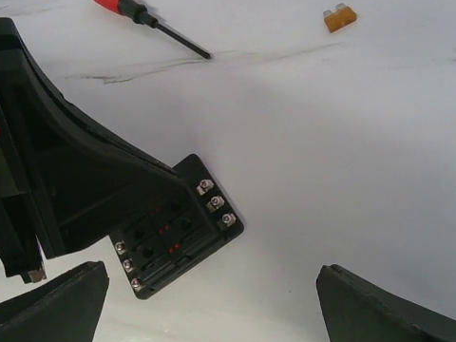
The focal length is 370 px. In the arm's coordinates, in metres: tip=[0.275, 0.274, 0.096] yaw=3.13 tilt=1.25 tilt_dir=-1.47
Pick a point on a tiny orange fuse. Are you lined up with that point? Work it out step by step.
Tiny orange fuse: at (337, 19)
Going straight down, the gripper lands at: (258, 301)
Error right in the image: about 0.067 m
Error up in the image: about 0.189 m
Image right, in the arm's axes = (cos(yaw), sin(yaw)) = (cos(3.13), sin(3.13)) = (-1.000, 0.012)
Image up, in the arm's axes = (-sin(yaw), cos(yaw)) = (-0.012, -1.000)
Move = error right * image right + error up * image up = 0.067 * (-1.000, 0.012) + 0.189 * (-0.012, -1.000) = (-0.069, -0.188) m
New position = tip + move = (0.275, 0.274) + (-0.069, -0.188) = (0.206, 0.086) m
Distance to move = sqrt((-0.069)^2 + (-0.188)^2) = 0.200 m
Lined up (within 0.02 m)? 0.200 >= 0.02, so no
